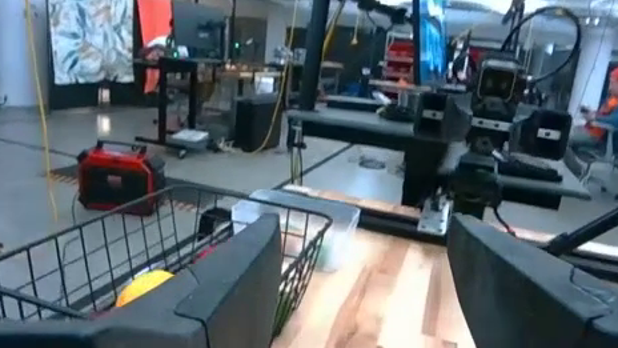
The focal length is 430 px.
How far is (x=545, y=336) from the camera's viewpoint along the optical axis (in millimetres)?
67

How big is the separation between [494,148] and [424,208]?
1.128ft

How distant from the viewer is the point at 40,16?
18.237 ft

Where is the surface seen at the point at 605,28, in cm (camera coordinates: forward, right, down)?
(434.1, 314.1, -153.6)

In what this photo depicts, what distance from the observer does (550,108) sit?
0.519 meters

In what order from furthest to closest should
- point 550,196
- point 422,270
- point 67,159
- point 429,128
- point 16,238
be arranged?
point 67,159, point 16,238, point 550,196, point 422,270, point 429,128

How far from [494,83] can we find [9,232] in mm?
2923

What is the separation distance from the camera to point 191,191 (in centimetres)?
347.2

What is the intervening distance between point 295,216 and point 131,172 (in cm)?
242.1

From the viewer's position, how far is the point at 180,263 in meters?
0.593

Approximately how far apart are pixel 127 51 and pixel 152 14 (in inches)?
29.46

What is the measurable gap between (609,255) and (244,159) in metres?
3.878

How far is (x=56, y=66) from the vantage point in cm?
579.0

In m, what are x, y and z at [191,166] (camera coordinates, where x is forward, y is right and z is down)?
(4.053, -1.088, -0.077)

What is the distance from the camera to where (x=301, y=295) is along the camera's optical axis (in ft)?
1.822

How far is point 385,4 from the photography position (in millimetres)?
1319

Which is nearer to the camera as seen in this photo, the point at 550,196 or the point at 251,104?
the point at 550,196

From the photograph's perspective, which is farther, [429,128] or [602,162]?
[602,162]

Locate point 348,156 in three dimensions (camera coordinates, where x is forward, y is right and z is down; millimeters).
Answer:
(4953, 456, -201)

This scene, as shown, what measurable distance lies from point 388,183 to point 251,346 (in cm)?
408.4

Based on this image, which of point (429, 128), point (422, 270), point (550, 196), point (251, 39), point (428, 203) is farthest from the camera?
point (251, 39)

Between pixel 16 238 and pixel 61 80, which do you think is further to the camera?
pixel 61 80

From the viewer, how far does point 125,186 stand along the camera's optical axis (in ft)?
9.643
